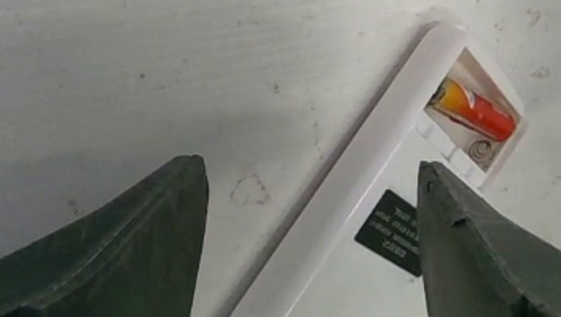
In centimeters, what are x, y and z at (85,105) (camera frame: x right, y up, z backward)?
(-4.2, 1.2, -15.2)

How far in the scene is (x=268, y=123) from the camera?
0.182 m

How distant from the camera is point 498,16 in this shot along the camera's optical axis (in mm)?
217

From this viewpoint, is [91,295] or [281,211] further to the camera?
[281,211]

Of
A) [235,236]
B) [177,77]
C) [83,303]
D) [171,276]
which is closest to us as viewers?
[83,303]

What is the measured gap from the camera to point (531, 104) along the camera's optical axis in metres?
0.244

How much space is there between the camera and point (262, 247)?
0.198 meters

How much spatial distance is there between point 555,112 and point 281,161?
127mm

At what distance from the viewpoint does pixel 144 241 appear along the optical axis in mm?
105

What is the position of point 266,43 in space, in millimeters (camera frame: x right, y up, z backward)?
(-3, 29, -171)

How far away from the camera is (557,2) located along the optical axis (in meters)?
0.231

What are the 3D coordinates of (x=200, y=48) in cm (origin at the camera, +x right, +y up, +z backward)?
(-1.8, 2.6, -16.2)

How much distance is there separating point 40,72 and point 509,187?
18.0 cm

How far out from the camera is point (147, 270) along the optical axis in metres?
0.107

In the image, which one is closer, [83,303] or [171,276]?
[83,303]

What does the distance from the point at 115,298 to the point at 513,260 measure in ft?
0.169

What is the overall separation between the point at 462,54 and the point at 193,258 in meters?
0.106

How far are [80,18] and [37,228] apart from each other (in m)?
0.048

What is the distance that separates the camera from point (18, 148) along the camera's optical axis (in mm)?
148

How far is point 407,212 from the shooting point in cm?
20.0

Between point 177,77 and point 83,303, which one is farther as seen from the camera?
point 177,77

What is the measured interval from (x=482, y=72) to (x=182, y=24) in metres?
0.095

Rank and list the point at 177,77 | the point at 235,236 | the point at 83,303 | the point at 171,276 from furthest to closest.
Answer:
the point at 235,236, the point at 177,77, the point at 171,276, the point at 83,303
